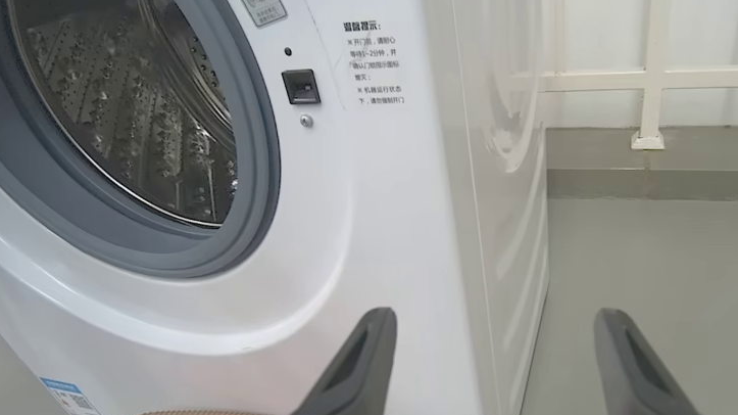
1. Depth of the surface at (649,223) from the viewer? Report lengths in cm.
Depth: 86.2cm.
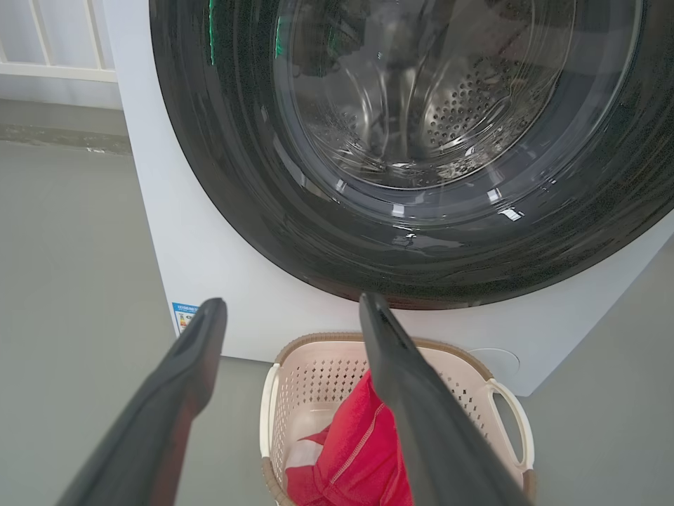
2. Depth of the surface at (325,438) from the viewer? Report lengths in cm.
Depth: 41.8cm.
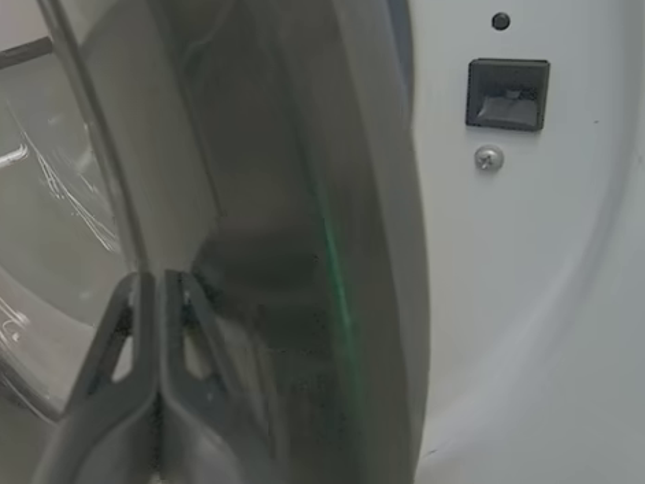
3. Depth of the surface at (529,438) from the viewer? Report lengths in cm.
Depth: 24.3cm.
